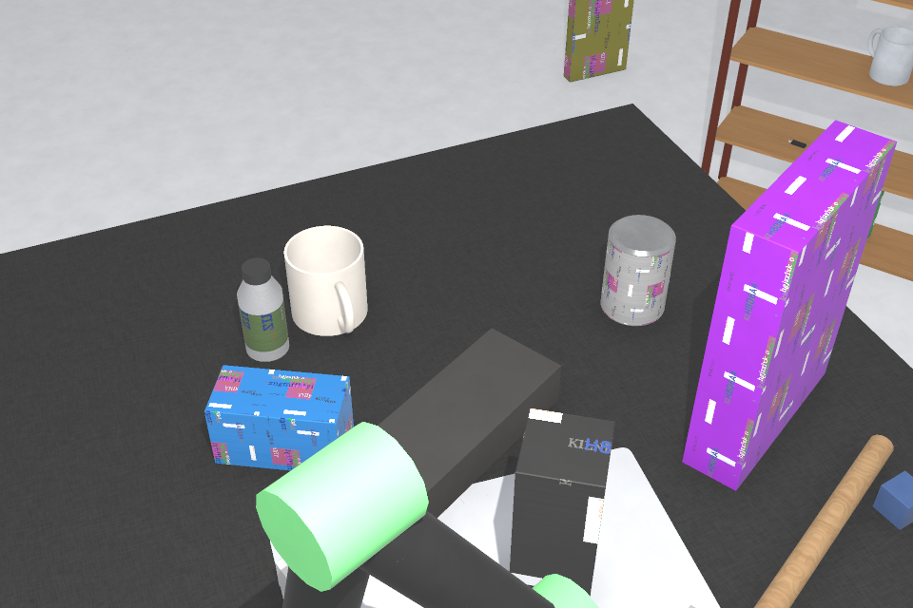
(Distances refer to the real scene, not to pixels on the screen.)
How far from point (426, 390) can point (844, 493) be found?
0.415 m

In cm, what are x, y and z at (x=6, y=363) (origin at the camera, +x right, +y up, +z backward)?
(-49.7, -6.6, -122.9)

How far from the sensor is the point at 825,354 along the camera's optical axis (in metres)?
1.178

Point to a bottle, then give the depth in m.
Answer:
(262, 312), 1.184 m

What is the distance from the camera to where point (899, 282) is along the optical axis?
7.858 ft

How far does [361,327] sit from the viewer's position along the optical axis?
50.19 inches

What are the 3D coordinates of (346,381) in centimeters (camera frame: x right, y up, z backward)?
(-10.9, -7.7, -110.1)

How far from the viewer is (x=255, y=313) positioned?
1185 mm

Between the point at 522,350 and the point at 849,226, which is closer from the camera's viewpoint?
the point at 849,226

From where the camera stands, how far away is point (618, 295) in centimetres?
125.2

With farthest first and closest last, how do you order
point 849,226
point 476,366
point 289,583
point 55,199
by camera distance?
point 55,199, point 476,366, point 849,226, point 289,583

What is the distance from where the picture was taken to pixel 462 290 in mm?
1324

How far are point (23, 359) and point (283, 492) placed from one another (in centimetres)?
77.1

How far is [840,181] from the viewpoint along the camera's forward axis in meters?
0.972

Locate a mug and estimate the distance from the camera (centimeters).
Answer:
(327, 292), 122.1 centimeters

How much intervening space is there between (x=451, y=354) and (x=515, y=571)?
13.82 inches

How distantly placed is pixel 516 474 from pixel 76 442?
52.2 cm

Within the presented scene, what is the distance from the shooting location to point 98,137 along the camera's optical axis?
2816 mm

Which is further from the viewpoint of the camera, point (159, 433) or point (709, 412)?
point (159, 433)
